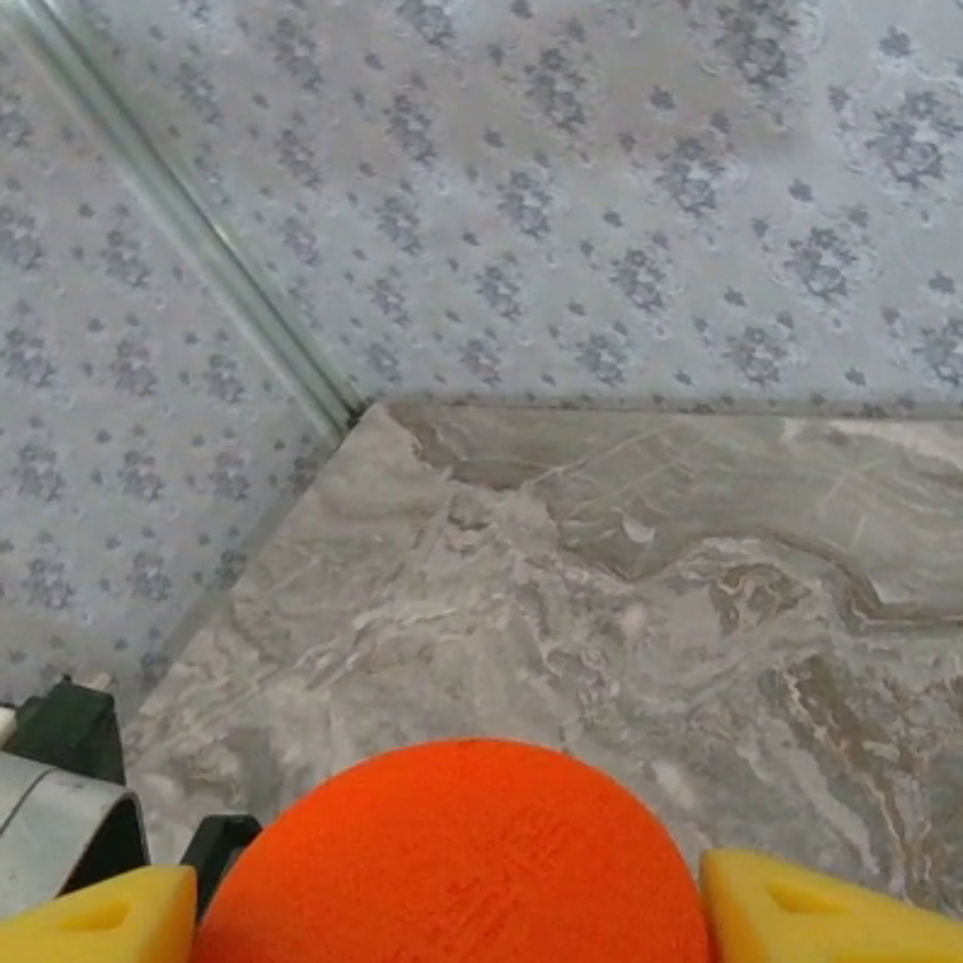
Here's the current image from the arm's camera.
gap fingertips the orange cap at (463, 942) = 1.0 centimetres
